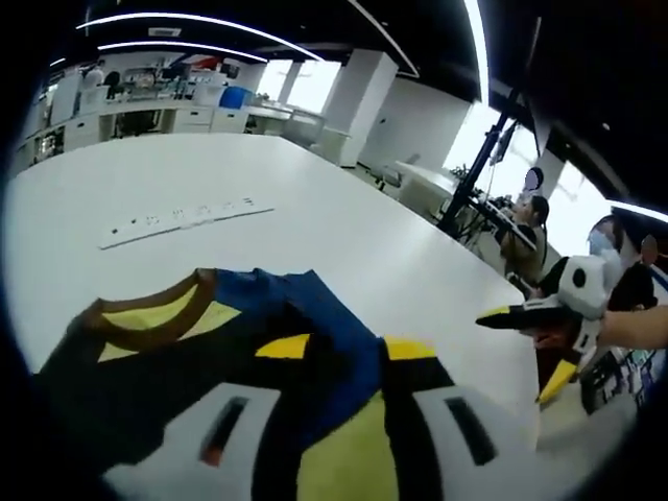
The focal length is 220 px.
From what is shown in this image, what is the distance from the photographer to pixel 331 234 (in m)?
0.37

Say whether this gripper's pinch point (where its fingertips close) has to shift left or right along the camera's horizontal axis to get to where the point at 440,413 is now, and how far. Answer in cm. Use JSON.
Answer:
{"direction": "right", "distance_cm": 3.0}

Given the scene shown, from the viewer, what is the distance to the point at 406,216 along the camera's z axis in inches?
23.85

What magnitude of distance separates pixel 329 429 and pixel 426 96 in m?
5.32

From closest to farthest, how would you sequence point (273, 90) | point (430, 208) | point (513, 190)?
1. point (430, 208)
2. point (513, 190)
3. point (273, 90)

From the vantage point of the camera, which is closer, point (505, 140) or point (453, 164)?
point (505, 140)

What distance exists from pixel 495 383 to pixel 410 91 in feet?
17.59

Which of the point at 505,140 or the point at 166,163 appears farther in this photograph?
the point at 505,140

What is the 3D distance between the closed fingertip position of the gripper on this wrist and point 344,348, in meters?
0.08

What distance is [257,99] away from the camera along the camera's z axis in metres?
3.93

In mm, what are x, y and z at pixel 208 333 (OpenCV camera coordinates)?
(-113, 74, 147)

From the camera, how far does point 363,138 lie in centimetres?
412.4

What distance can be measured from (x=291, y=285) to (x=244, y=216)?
0.16 metres

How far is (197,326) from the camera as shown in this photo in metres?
0.15

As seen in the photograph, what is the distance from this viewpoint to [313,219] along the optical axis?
386 millimetres

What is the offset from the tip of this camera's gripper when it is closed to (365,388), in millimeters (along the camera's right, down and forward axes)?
(21, 69, 29)

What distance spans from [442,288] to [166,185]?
534 millimetres

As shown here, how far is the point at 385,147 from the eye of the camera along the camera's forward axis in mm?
4564

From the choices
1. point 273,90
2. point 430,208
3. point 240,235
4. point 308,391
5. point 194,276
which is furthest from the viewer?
point 273,90

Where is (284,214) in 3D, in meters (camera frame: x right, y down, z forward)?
(-0.101, -0.051, 0.365)

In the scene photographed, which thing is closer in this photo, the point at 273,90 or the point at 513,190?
the point at 513,190

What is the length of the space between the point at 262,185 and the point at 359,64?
439.6 centimetres

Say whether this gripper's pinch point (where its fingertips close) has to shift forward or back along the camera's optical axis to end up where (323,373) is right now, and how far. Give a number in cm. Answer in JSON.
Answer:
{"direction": "forward", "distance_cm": 3.4}

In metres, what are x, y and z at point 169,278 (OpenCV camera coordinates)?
(-0.180, 0.035, 0.173)

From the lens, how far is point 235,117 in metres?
1.74

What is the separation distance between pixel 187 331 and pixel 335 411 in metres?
0.14

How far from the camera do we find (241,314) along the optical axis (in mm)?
177
